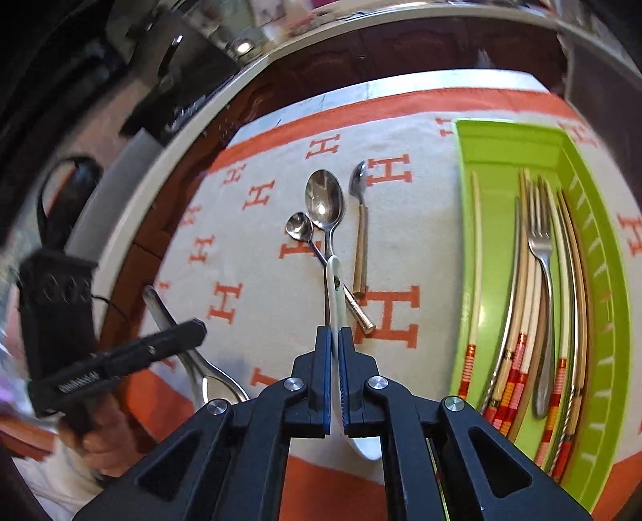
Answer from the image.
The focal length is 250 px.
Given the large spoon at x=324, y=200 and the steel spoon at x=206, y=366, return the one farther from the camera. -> The large spoon
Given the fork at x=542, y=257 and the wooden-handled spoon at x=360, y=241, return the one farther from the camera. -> The wooden-handled spoon
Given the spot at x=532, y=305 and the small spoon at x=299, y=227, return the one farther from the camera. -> The small spoon at x=299, y=227
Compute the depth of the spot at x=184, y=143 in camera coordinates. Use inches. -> Roughly 17.5 inches
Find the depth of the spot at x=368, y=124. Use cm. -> Roughly 28.2 centimetres
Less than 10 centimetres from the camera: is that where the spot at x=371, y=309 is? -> No
